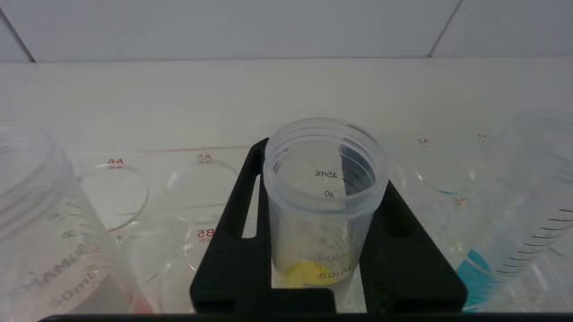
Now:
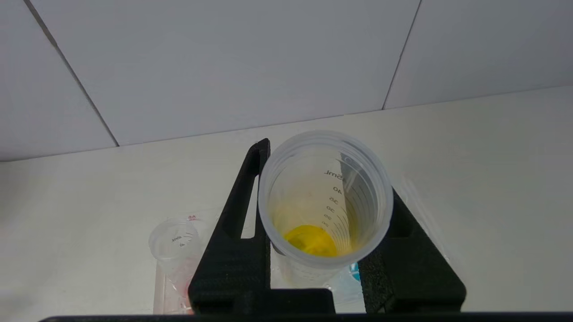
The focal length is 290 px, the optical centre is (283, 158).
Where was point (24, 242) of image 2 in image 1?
out of view
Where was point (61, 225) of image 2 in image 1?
out of view
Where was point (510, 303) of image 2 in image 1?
out of view
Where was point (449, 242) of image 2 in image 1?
out of view
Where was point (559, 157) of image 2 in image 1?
out of view
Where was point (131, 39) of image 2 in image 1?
out of view
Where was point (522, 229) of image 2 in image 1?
out of view
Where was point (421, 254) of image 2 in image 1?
on the gripper
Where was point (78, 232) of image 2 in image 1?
out of view
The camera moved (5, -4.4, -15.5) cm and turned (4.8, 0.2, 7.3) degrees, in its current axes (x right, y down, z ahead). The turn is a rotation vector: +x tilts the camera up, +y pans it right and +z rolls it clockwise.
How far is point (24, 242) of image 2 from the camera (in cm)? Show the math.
In image 1: out of view, so can't triangulate
Depth ≈ 31.7 cm
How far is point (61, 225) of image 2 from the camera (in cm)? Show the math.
In image 1: out of view, so can't triangulate
Depth ≈ 33.2 cm
